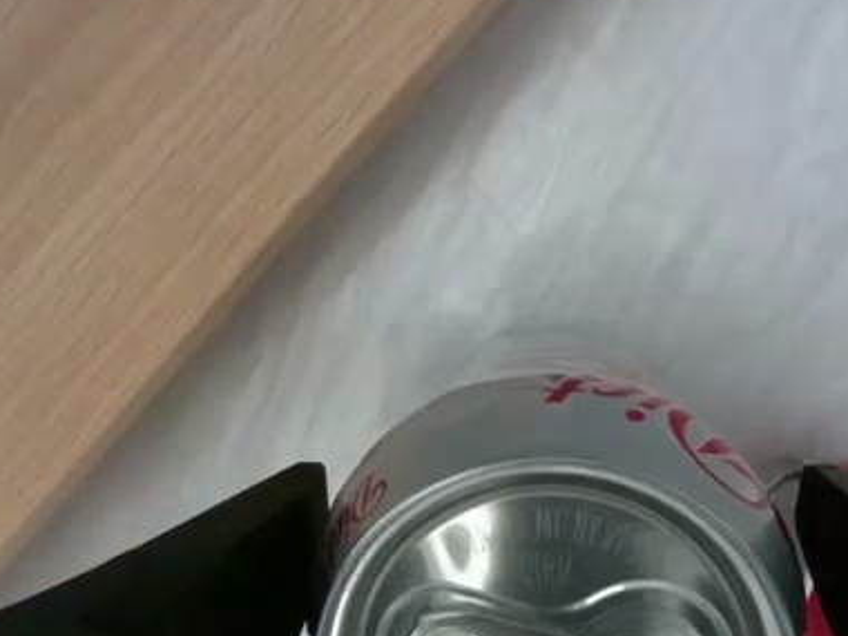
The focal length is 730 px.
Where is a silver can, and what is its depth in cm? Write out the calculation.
Pixel: (561, 625)
Edge pixels: (329, 571), (800, 571)
Apparent span = 800 - 329 = 471 px
Physical span ≈ 5.5 cm
Distance = focal length · physical span / apparent span = 730 · 5.5 / 471 = 8.5 cm
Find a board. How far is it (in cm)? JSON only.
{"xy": [54, 141], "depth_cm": 15.6}
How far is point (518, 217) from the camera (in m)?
0.19
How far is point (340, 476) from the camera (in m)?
0.21
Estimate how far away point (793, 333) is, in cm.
19.1
